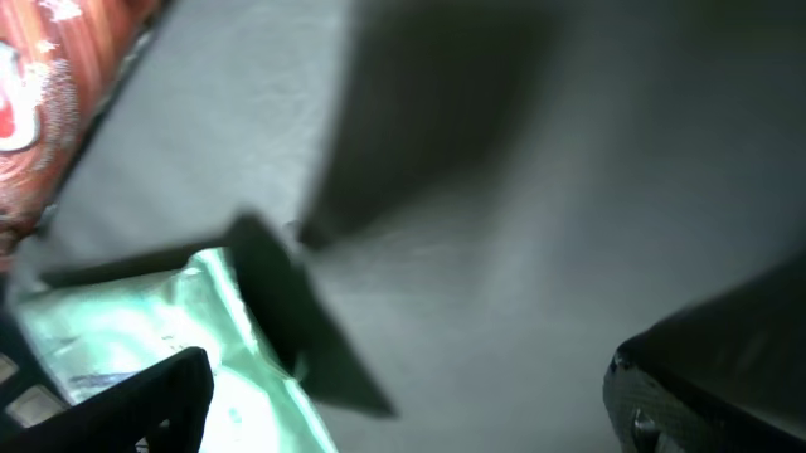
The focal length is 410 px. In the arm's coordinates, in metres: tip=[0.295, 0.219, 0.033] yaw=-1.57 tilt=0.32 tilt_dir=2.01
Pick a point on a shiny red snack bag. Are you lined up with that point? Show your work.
Shiny red snack bag: pixel (68, 38)
Going straight down, the gripper lands at: (418, 328)
Offset right in the picture: about -0.061 m
Offset up in the picture: about 0.068 m
Picture right, in the arm's axes = (cos(yaw), sin(yaw)) = (cos(-1.57), sin(-1.57)) = (0.001, -1.000)
Picture up, in the arm's axes = (-sin(yaw), cos(yaw)) = (1.000, 0.001)
Move = offset right * picture right + offset up * picture up = -0.061 * (0.001, -1.000) + 0.068 * (1.000, 0.001) = (0.068, 0.061) m
Target = tip + move = (0.295, 0.219) + (0.068, 0.061) = (0.363, 0.280) m
Length of the move = sqrt(0.068^2 + 0.061^2) = 0.091 m
Lined up (within 0.02 m)? 0.091 >= 0.02, so no
